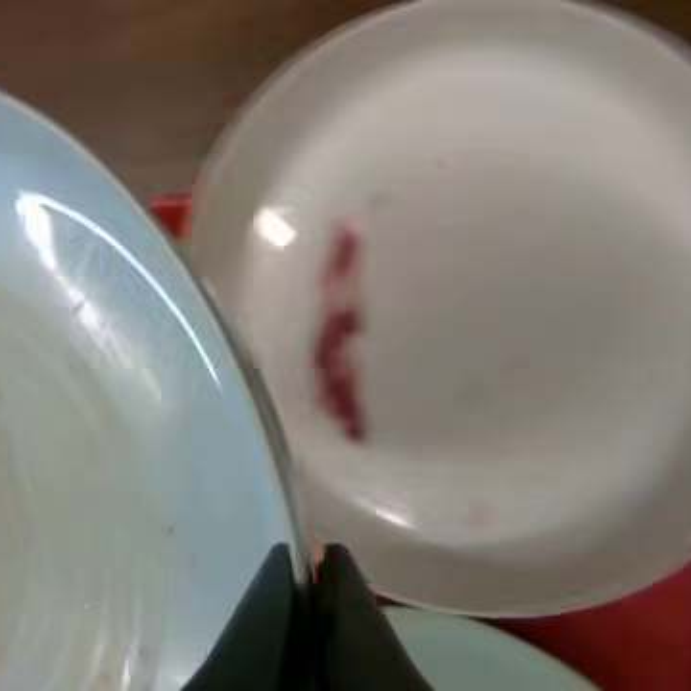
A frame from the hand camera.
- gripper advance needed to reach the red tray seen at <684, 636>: 0.062 m.
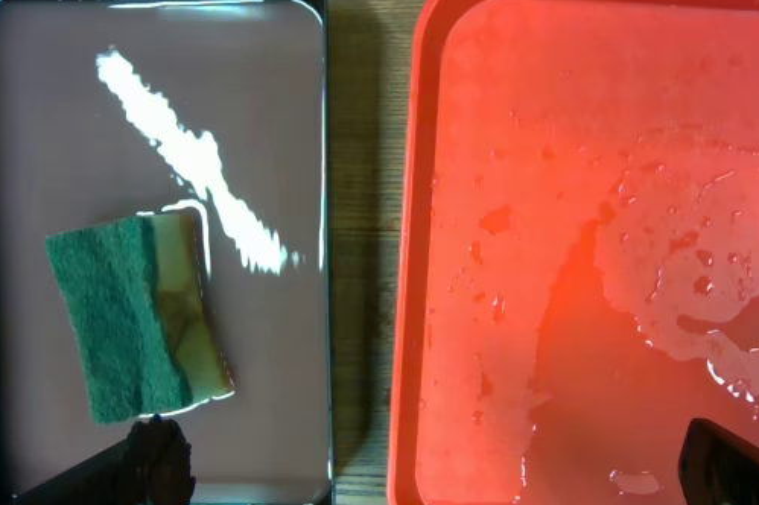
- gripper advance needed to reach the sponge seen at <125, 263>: 0.125 m.
